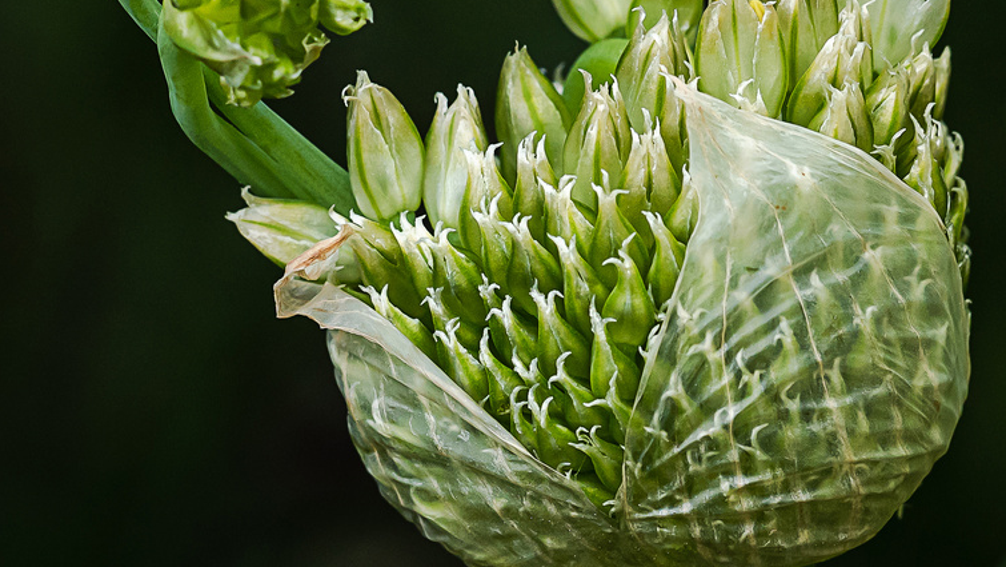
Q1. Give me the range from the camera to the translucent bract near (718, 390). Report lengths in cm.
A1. 15.4 cm

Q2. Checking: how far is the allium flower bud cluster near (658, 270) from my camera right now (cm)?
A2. 15.7 cm

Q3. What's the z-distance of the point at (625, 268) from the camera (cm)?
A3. 15.5 cm

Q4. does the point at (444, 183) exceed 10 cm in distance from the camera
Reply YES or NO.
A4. YES

